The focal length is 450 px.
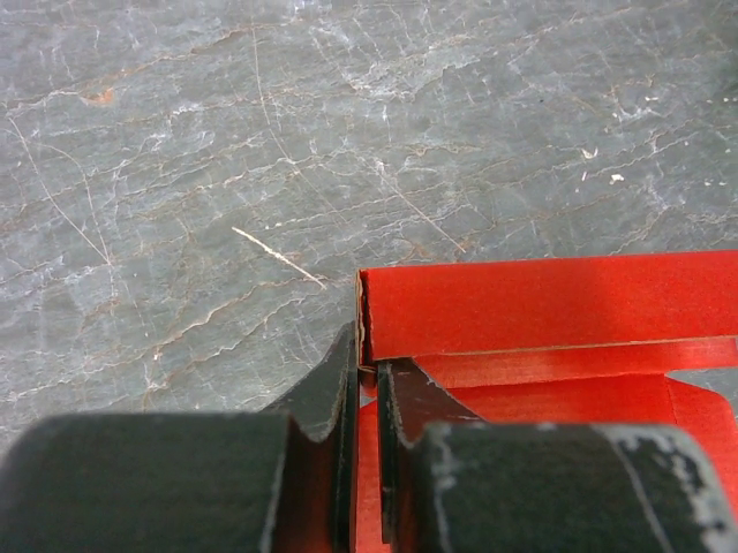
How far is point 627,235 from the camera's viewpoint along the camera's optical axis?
292mm

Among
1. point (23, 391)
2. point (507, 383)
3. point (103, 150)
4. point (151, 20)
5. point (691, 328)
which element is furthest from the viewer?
point (151, 20)

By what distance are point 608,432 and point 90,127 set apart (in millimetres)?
349

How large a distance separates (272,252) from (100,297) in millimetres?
102

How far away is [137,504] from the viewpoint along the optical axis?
0.100 feet

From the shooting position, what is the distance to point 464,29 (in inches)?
13.23

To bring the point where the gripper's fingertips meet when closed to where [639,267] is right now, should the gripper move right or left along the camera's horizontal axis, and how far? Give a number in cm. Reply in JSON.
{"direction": "right", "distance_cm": 6.8}

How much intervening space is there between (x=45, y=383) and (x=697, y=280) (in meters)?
0.30

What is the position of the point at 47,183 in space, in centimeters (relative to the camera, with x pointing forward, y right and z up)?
(28.0, -20.5, 5.9)

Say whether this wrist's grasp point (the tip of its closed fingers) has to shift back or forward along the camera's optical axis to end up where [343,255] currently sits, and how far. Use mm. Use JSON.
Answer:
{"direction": "forward", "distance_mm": 127}

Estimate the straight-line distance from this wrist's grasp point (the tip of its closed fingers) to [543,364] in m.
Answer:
0.07

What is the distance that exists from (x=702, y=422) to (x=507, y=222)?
154 mm

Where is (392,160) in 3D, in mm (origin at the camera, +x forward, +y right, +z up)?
(299, 11, 77)

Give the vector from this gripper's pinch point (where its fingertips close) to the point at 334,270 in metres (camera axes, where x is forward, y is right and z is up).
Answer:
(0.124, -0.022, 0.024)

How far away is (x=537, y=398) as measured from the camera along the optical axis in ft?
0.57

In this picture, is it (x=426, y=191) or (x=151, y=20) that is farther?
(x=151, y=20)

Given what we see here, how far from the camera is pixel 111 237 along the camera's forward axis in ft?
0.89

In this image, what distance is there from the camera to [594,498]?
30 mm

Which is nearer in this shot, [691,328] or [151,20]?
[691,328]

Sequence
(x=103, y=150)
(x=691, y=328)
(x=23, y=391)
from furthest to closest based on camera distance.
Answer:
(x=103, y=150)
(x=23, y=391)
(x=691, y=328)

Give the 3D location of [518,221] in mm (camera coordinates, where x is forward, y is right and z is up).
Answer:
(290, 91, 36)

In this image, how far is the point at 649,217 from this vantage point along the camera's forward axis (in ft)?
0.97

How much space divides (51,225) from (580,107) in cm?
35.8

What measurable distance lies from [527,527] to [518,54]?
0.36 m

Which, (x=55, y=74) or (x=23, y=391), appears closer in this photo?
(x=23, y=391)

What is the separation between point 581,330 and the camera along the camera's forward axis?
0.11 meters

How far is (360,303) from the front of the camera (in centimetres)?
11.1
